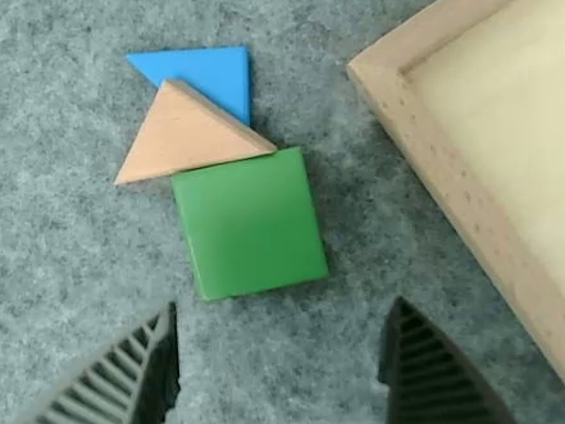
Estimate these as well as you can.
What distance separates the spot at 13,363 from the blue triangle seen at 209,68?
Close to 0.095 metres.
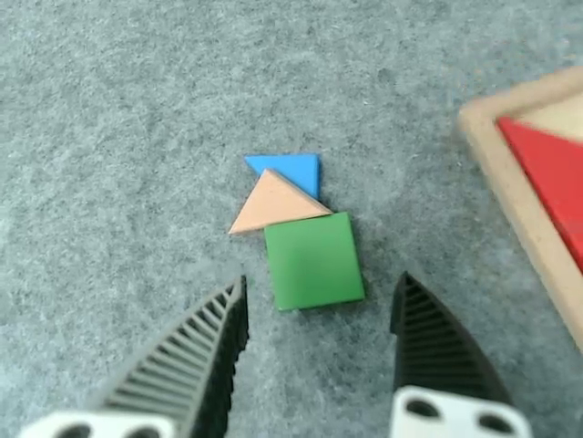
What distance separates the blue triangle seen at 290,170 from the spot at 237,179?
Close to 0.026 metres.
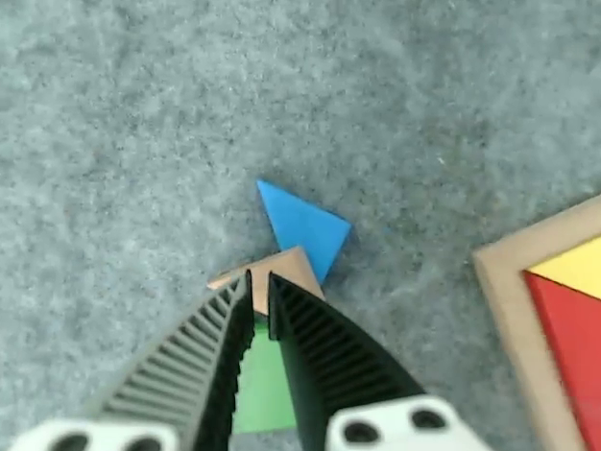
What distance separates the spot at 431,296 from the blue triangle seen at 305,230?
Close to 0.047 metres.
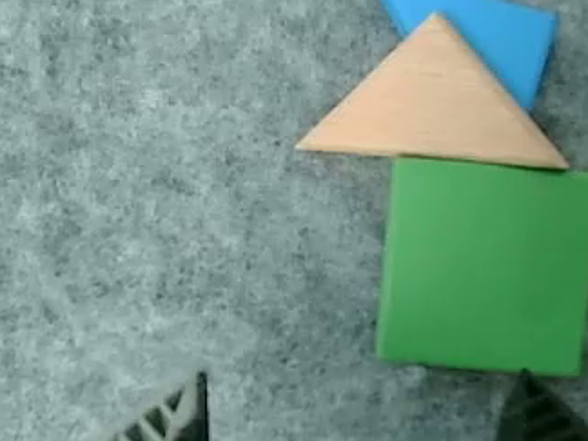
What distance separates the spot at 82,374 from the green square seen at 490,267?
Close to 0.071 metres.
